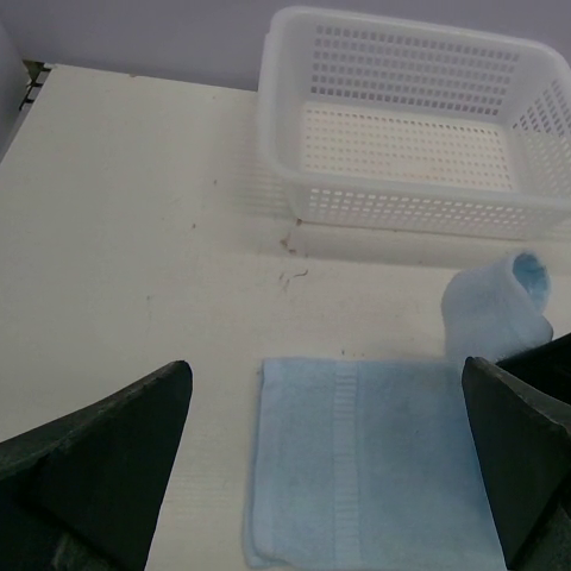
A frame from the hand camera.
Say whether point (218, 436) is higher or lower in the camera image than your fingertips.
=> lower
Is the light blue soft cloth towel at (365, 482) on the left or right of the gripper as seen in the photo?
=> right
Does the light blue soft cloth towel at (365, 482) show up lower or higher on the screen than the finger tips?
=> lower
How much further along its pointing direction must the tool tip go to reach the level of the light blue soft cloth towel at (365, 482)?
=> about 0.049 metres
